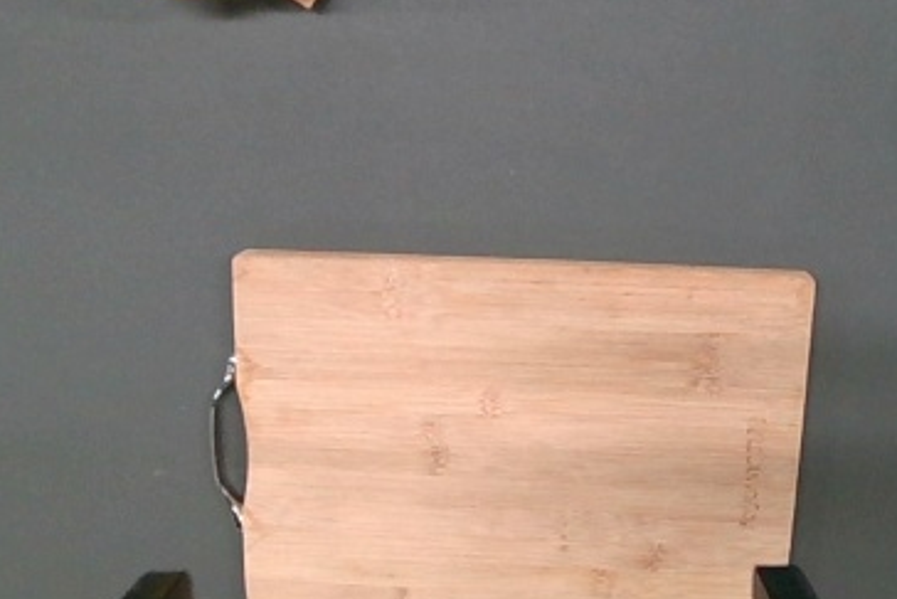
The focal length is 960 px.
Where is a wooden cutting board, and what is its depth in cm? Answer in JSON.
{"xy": [511, 449], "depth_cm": 56.4}
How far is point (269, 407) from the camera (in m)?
0.567
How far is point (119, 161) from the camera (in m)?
0.552
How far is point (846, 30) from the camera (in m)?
0.521
